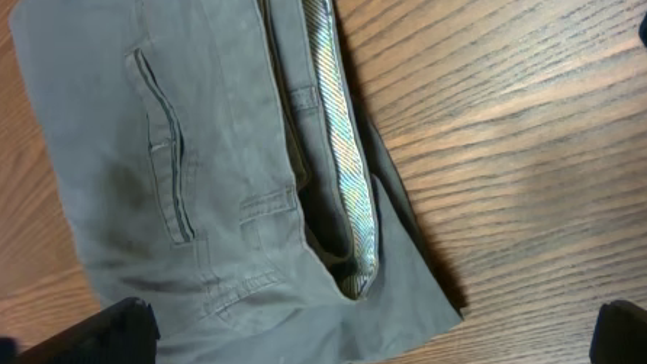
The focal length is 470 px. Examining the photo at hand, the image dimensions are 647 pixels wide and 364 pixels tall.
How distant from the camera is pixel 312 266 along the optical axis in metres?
0.244

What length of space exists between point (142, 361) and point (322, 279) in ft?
0.499

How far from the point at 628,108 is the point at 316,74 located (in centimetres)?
15.2

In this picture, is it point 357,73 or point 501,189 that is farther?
point 357,73

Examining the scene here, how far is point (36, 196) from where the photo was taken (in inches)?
18.26

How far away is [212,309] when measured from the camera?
0.308 meters

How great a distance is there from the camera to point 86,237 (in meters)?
0.362

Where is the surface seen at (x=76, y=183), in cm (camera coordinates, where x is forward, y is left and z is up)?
(37.2, 18.3, 0.0)

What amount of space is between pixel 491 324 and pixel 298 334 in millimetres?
118

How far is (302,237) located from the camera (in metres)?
0.241

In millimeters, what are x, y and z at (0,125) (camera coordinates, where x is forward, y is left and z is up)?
(475, 304, 55)

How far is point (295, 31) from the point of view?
0.820 feet

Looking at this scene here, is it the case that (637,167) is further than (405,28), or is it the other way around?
(405,28)

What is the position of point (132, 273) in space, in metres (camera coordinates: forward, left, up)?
(0.338, 0.128, -0.061)

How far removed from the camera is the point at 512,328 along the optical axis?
242 mm

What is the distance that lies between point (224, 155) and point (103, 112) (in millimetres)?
130

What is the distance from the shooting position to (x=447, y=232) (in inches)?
9.87

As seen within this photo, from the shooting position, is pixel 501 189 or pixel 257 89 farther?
pixel 257 89

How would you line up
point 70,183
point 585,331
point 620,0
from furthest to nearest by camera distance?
1. point 70,183
2. point 585,331
3. point 620,0

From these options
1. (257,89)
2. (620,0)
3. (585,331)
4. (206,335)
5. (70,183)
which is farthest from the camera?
(70,183)

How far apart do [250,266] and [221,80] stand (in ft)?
0.357

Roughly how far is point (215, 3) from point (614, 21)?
0.681ft

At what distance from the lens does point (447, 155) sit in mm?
242
